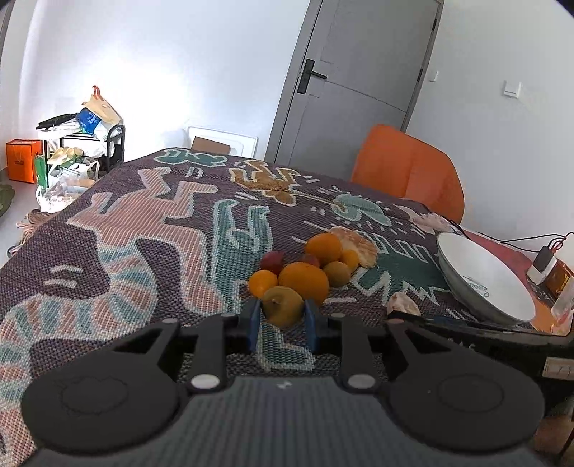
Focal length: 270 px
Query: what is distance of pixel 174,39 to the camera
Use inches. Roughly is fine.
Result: I'd estimate 48 inches.
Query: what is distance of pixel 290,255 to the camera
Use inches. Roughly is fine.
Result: I'd estimate 11 inches.
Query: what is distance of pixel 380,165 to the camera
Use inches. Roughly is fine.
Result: I'd estimate 31 inches.
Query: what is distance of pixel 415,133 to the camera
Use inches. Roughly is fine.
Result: I'd estimate 60 inches.
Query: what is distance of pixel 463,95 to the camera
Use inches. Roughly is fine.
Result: I'd estimate 42 inches.
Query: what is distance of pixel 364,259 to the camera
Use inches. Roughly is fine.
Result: I'd estimate 12 inches.
